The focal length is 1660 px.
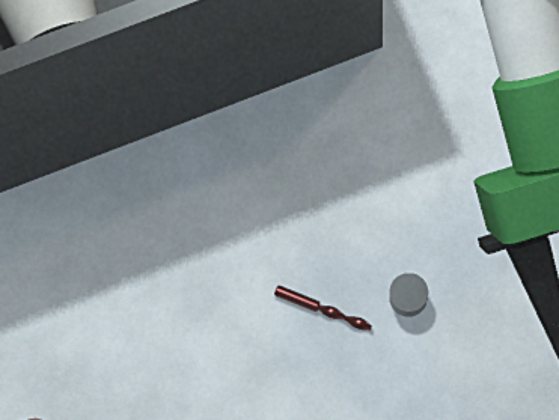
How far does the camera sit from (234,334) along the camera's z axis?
44.79 inches

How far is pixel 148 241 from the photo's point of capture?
45.48 inches

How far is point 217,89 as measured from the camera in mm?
1128

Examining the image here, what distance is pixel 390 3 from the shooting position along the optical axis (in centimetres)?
118.1

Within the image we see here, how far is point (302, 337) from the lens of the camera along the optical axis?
1.134 metres

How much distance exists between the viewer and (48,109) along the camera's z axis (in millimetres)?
1041

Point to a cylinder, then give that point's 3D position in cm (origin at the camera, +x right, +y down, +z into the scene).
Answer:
(409, 294), at (8.7, 5.7, 111.1)
